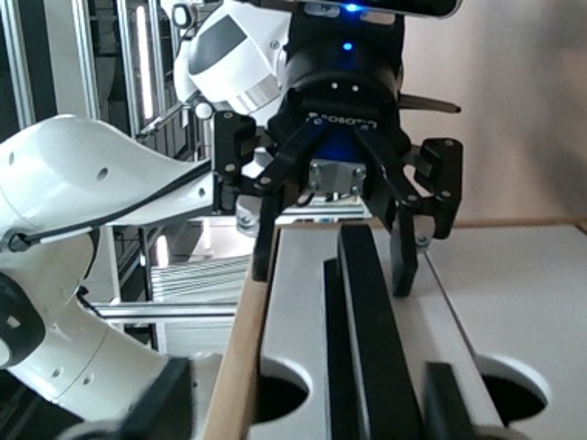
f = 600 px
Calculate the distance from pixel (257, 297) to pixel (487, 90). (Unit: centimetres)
40.0cm.
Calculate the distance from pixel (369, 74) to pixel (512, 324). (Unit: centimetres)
14.2cm.
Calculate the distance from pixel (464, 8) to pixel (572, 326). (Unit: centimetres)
50.6cm.
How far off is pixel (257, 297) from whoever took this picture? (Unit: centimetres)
27.5cm.
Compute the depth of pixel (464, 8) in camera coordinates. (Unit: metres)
0.649m.
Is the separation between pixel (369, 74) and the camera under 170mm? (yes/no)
No.
